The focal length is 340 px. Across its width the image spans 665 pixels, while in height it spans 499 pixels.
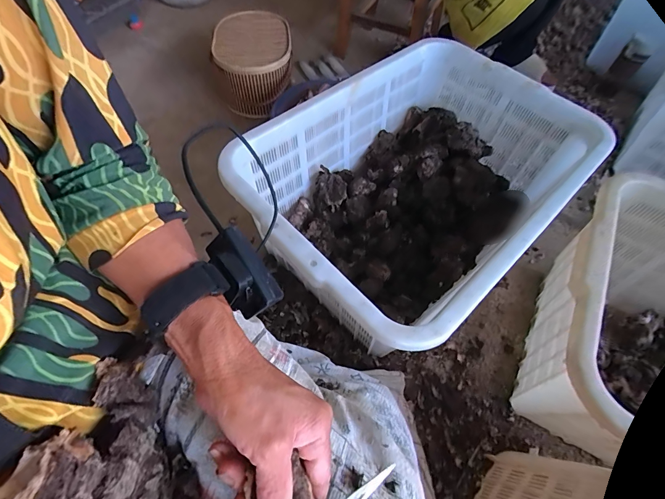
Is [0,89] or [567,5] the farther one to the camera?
[567,5]

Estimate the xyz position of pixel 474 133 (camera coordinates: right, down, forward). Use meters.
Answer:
(0.306, -0.250, 0.745)

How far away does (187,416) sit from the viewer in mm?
268

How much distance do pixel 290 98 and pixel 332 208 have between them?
45.6cm

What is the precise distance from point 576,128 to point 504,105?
0.15m

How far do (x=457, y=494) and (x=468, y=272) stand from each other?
0.37m

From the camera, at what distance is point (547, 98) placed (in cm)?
67.3

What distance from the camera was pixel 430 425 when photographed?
638 mm

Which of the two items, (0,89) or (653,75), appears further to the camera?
(653,75)

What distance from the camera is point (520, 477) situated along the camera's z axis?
1.636ft

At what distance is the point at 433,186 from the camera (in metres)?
0.74

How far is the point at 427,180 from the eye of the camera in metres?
0.74

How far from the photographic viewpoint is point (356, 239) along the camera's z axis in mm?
734

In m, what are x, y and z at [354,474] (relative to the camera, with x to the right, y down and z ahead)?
(0.016, 0.168, 0.258)

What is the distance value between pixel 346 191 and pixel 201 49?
0.89 meters

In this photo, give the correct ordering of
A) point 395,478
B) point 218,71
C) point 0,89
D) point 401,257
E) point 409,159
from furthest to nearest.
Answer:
point 218,71, point 409,159, point 401,257, point 395,478, point 0,89

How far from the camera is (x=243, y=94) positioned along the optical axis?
93.4cm

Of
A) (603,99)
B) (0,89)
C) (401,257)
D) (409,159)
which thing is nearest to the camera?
(0,89)

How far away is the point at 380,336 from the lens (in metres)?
0.43

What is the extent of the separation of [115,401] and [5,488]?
6.2cm

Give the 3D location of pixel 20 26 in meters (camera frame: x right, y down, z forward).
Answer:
(-0.154, -0.110, 0.170)

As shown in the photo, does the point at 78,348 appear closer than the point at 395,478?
Yes

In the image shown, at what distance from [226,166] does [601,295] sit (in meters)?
0.56
